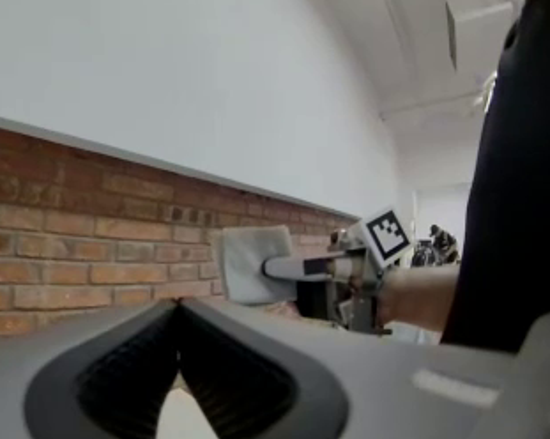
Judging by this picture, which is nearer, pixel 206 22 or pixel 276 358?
pixel 276 358

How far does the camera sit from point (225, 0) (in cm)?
73.2

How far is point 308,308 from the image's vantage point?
405 millimetres

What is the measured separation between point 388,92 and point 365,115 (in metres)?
1.29

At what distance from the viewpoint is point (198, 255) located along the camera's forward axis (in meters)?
0.84

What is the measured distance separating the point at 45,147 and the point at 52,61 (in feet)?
0.67

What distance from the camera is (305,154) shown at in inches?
46.56

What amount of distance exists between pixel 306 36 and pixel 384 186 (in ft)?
7.04

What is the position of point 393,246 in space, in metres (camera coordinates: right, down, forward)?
(0.154, 0.037, 0.368)

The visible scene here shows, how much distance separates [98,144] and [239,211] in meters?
0.65

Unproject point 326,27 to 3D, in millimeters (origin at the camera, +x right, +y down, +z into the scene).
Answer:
(477, -1357, 1759)

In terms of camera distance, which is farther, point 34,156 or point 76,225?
point 76,225

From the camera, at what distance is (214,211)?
0.89 metres

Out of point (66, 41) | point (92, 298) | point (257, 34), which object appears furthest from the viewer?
point (257, 34)

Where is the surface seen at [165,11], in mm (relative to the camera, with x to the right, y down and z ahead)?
(-236, -527, 510)

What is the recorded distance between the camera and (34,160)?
0.39 meters

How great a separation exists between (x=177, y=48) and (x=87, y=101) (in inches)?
12.12

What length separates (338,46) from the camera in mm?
1973

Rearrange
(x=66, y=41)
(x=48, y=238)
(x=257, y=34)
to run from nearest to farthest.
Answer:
(x=66, y=41)
(x=48, y=238)
(x=257, y=34)

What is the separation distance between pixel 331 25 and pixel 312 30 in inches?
24.94

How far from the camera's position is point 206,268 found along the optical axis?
864 mm

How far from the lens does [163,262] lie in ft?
2.34

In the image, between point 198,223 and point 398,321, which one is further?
point 198,223
